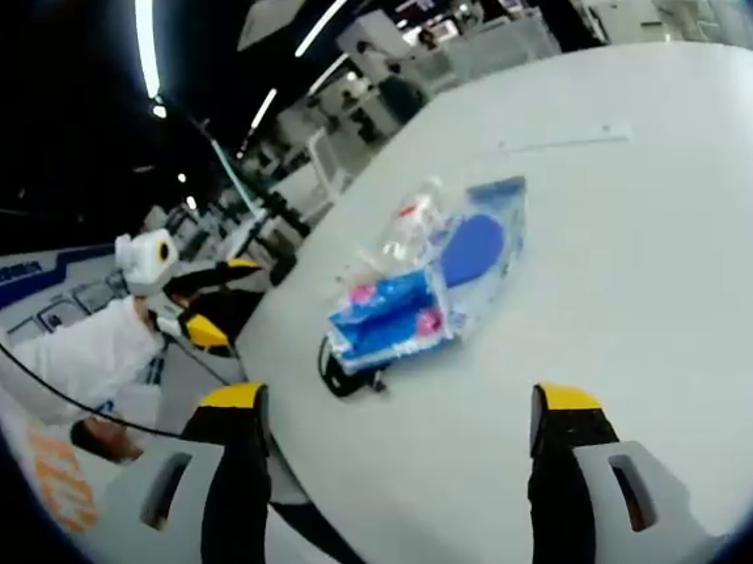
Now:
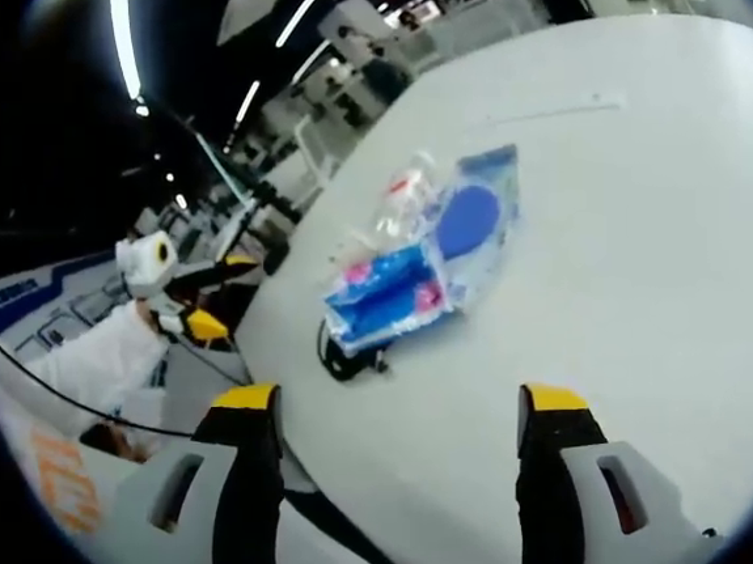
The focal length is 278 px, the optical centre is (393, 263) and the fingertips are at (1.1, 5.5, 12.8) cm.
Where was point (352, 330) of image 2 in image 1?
[354, 349]
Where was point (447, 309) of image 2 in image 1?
[446, 336]
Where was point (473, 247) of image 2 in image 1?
[475, 277]
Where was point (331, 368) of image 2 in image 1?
[331, 384]
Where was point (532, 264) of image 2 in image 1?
[532, 296]
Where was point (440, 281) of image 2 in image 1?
[442, 309]
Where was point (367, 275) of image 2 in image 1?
[371, 296]
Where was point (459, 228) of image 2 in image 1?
[463, 256]
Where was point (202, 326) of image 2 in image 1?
[201, 333]
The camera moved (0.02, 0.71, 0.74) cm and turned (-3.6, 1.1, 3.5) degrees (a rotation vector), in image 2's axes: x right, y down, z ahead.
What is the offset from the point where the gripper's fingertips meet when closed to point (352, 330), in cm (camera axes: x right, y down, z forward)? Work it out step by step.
In image 1: (354, 349)
Lens distortion: small
Without the rotation = (354, 349) rotated by (3.6, -1.1, -3.5) degrees = (354, 333)
Disparity in y = 333 - 330 = 3 px, too small to triangulate
Depth ≈ 28.4 cm
Right of the camera ≈ -4.3 cm
Down from the camera ≈ 7.0 cm
Offset = (right, down, depth) - fingertips = (-4.3, 7.0, 28.4) - (1.1, 5.5, 12.8) = (-5.4, 1.5, 15.6) cm
If I closed now, would that point be between the fingertips? no
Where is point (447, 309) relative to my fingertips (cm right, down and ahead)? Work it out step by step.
In image 1: (446, 336)
Lens distortion: small
Without the rotation = (446, 336) rotated by (3.6, -1.1, -3.5) degrees = (444, 314)
Disparity in y = 314 - 309 = 5 px, too small to triangulate
Depth ≈ 22.6 cm
Right of the camera = (x - centre x) × depth / focal length = (447 - 393) × 22.6 / 278 = 4.4 cm
Down from the camera = (y - centre y) × depth / focal length = (309 - 263) × 22.6 / 278 = 3.7 cm
Offset = (right, down, depth) - fingertips = (4.4, 3.7, 22.6) - (1.1, 5.5, 12.8) = (3.3, -1.8, 9.8) cm
If I closed now, would that point be between the fingertips? no
